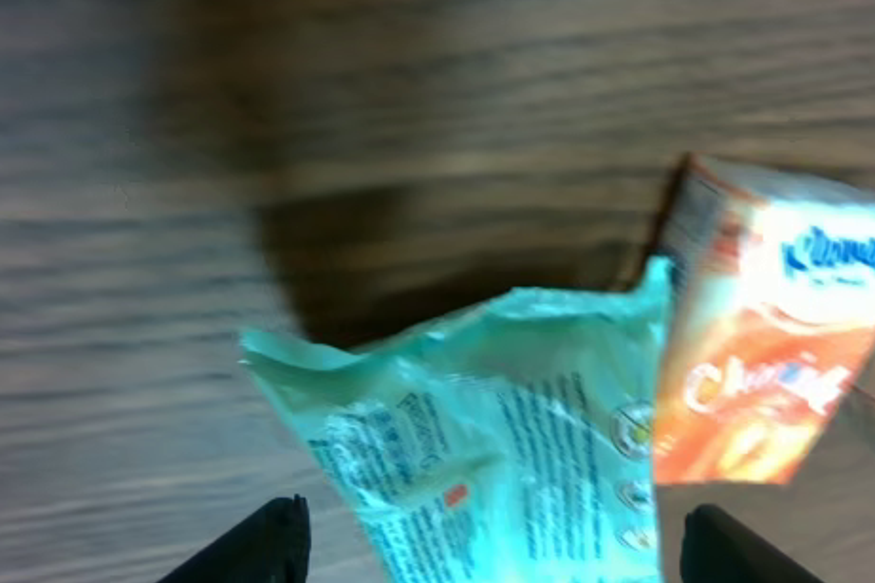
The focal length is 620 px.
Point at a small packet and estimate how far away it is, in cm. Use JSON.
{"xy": [798, 251], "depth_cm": 12.2}
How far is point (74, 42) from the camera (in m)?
0.10
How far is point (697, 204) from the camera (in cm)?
12.9
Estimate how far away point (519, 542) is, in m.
0.13
